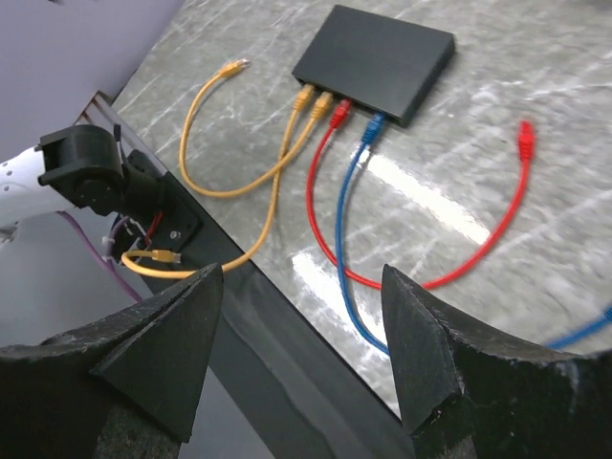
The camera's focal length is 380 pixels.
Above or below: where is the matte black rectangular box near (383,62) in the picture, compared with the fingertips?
above
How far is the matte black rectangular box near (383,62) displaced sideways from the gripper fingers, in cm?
8cm to the right
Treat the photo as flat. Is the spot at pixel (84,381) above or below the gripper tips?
below
